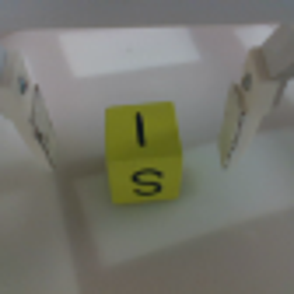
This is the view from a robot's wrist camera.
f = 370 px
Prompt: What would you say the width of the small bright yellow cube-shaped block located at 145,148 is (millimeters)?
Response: Maybe 31 millimeters.

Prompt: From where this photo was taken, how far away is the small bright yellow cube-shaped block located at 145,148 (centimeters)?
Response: Somewhere near 15.7 centimeters.

